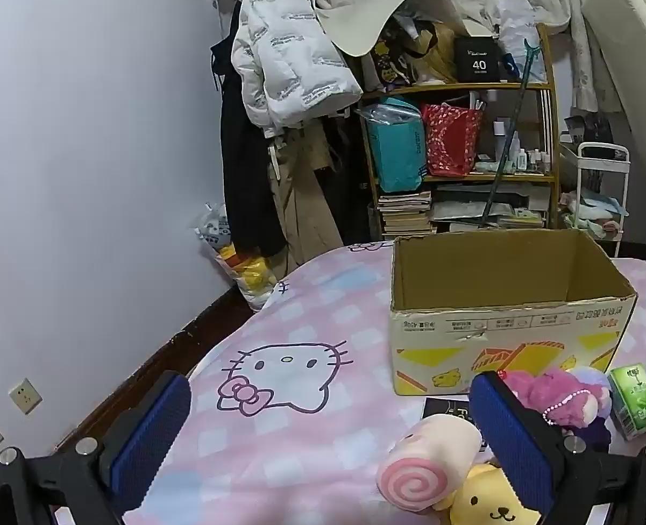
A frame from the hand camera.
the depth at the point at (439, 222)? Roughly 46 inches from the viewpoint.
Find the depth of the point at (390, 205). Around 46 inches.
Say the depth of the point at (381, 59). It's about 37 inches away.
Check the photo: how much farther is the point at (286, 129) than the point at (608, 264)? The point at (286, 129) sits 32 inches further back.
Please determine how far apart the point at (381, 59) and the point at (179, 222) are. approx 36 inches
How far away does the point at (179, 222) sit from the point where this was shot? I'd say 45 inches.
